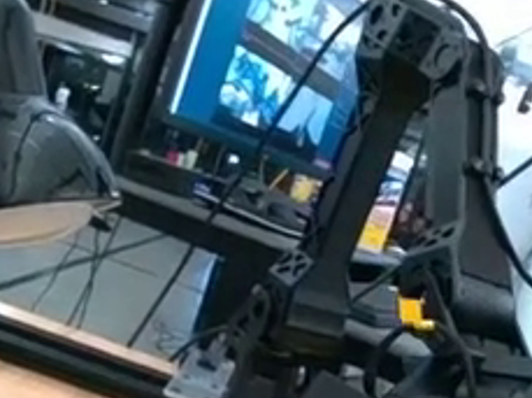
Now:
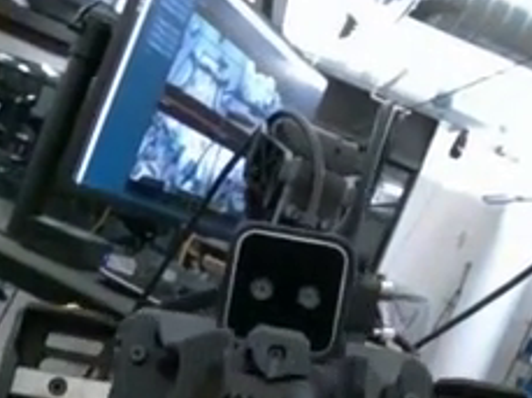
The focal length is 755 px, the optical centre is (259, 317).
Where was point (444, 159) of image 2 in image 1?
[513, 116]
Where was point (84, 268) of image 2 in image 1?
[180, 196]
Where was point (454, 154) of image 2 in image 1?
[522, 110]
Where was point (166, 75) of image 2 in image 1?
[245, 12]
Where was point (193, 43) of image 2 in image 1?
out of view
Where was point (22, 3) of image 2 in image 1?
out of view
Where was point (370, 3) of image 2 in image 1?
out of view
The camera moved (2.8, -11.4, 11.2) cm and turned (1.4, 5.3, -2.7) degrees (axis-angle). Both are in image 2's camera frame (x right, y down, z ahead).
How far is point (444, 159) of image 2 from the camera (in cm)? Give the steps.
In image 1: (513, 116)
Lens distortion: small
Corrected for the turn = (513, 116) rotated by (-1.4, -5.3, 2.7) degrees = (445, 151)
Parallax in y = 151 - 159 = -8 px, too small to triangulate
Estimated depth ≈ 483.7 cm
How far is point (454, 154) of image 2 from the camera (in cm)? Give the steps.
In image 1: (522, 110)
Lens distortion: small
Corrected for the turn = (522, 110) rotated by (-1.4, -5.3, 2.7) degrees = (453, 146)
Parallax in y = 146 - 154 = -8 px, too small to triangulate
Estimated depth ≈ 482.1 cm
